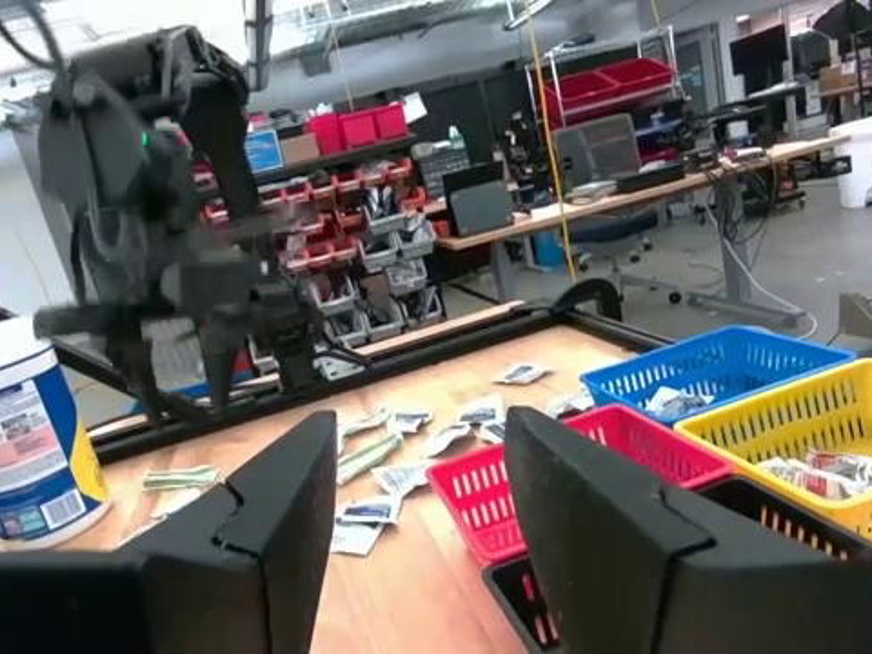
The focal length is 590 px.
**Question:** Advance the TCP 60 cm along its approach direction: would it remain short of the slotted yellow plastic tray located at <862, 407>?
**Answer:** No.

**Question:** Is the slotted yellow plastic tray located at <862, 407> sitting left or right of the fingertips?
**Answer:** Right.

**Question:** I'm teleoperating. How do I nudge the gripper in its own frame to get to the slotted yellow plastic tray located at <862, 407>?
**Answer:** Right by 32.4 cm; down by 13.0 cm; forward by 25.2 cm.

